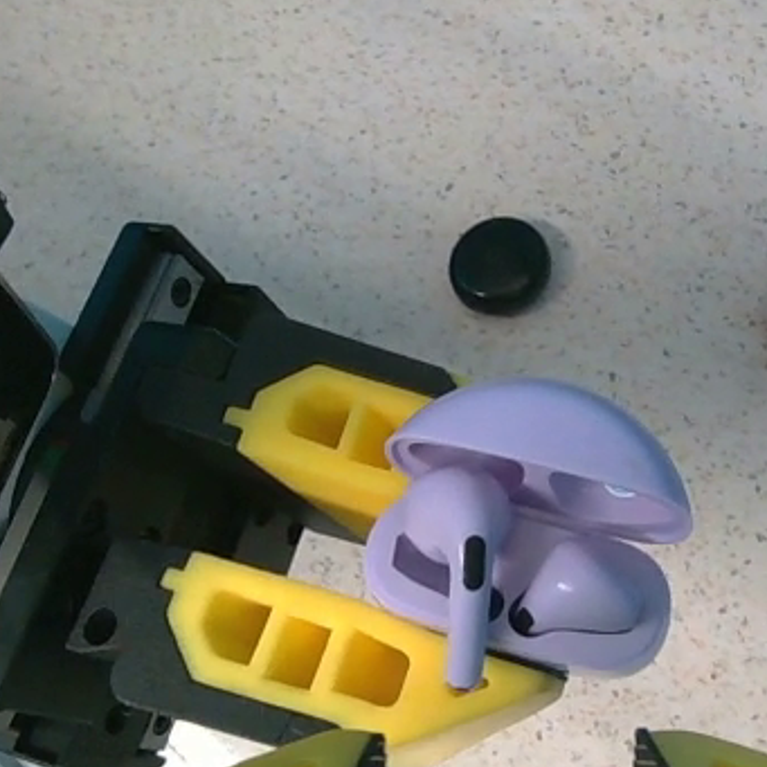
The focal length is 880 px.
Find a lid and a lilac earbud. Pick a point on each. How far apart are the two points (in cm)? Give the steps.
Lid: pixel (579, 464), depth ≈ 12.4 cm
Lilac earbud: pixel (455, 509), depth ≈ 13.1 cm
Offset across the image ≈ 1.9 cm
Depth offset = 13.1 - 12.4 = 0.7 cm
Distance = sqrt(offset across the image^2 + depth offset^2) = sqrt(1.9^2 + 0.7^2) = 2.0 cm
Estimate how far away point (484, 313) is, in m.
0.424
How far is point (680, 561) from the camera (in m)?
0.375
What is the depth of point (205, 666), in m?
0.141
